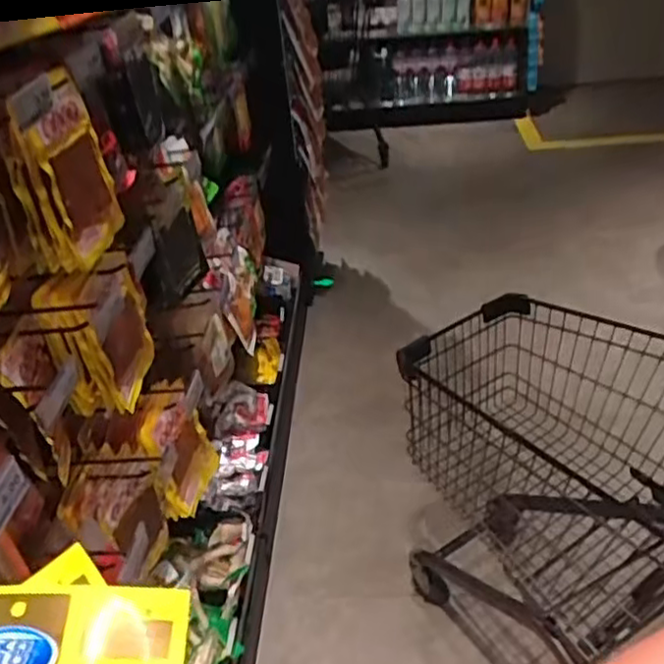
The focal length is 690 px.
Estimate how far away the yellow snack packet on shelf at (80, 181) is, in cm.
99.4
